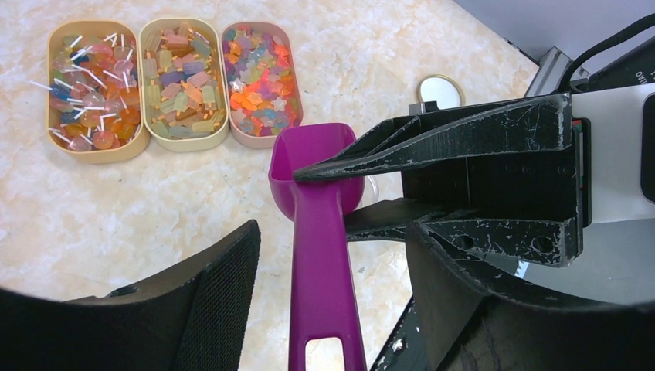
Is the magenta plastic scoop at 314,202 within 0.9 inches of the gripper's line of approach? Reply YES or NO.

YES

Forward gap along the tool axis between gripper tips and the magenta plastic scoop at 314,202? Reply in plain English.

Moving straight along its axis, the tool tip reaches the level of the magenta plastic scoop at 314,202 after 1.2 centimeters.

